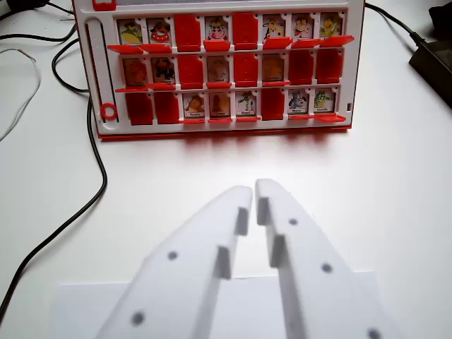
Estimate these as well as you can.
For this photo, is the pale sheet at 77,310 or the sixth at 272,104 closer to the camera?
pale sheet
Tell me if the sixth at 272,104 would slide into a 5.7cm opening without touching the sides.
Yep.
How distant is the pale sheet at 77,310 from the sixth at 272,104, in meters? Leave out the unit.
0.28
